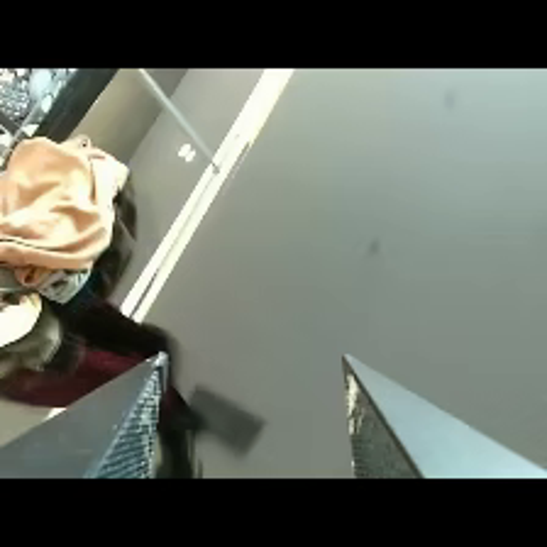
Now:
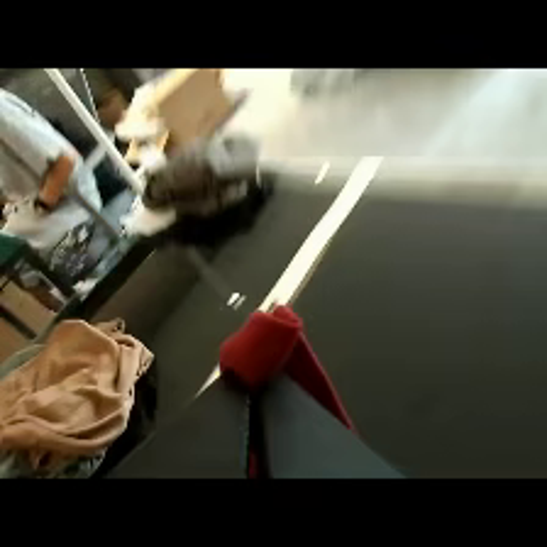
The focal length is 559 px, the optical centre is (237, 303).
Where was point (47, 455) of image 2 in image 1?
[32, 272]
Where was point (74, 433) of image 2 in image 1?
[57, 247]
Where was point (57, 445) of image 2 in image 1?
[42, 260]
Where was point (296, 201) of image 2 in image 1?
out of view
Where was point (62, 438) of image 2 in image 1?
[46, 253]
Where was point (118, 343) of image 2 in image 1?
[88, 158]
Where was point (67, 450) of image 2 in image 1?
[53, 264]
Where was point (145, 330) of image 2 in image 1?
[114, 147]
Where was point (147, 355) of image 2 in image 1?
[122, 169]
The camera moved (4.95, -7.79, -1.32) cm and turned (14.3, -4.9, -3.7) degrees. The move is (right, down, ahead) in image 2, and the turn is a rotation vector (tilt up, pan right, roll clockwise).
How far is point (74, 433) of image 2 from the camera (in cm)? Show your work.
In image 1: (57, 247)
Lens distortion: small
Corrected for the turn = (57, 247) rotated by (-14.3, 4.9, 3.7) degrees = (107, 377)
Parallax in y = 377 - 433 = -56 px
Pixels from centre = 377 - 303 = 74 px
Depth = (focal length * move down - pixels from centre * move ahead) / parallax = (559 * (-7.79) - 74 * (-1.32)) / (-56) = (-4354.61 - (-97.68)) / (-56) = -4256.93 / (-56) = 76.0 cm
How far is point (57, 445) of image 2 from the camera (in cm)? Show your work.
In image 1: (42, 260)
Lens distortion: small
Corrected for the turn = (42, 260) rotated by (-14.3, 4.9, 3.7) degrees = (91, 389)
Parallax in y = 389 - 445 = -56 px
Pixels from centre = 389 - 303 = 86 px
Depth = (focal length * move down - pixels from centre * move ahead) / parallax = (559 * (-7.79) - 86 * (-1.32)) / (-56) = (-4354.61 - (-113.52)) / (-56) = -4241.09 / (-56) = 75.7 cm
